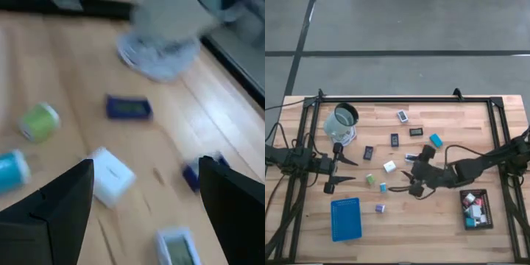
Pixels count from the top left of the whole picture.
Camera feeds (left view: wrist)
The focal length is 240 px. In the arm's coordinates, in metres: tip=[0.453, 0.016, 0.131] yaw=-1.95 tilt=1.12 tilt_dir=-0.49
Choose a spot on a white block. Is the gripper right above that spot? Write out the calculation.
White block: pixel (112, 177)
Going straight down, the gripper lands at: (105, 260)
Gap right in the picture: about -0.003 m
Gap up in the picture: about 0.067 m
Picture right, in the arm's axes = (cos(yaw), sin(yaw)) = (cos(-1.95), sin(-1.95)) = (-0.370, -0.929)
Picture up, in the arm's axes = (-sin(yaw), cos(yaw)) = (0.929, -0.370)
Move = gap right * picture right + gap up * picture up = -0.003 * (-0.370, -0.929) + 0.067 * (0.929, -0.370) = (0.063, -0.022) m
Goal = tip + move = (0.453, 0.016) + (0.063, -0.022) = (0.516, -0.006) m
Distance to move = sqrt(0.063^2 + (-0.022)^2) = 0.067 m
Lined up (within 0.02 m)? 0.067 >= 0.02, so no
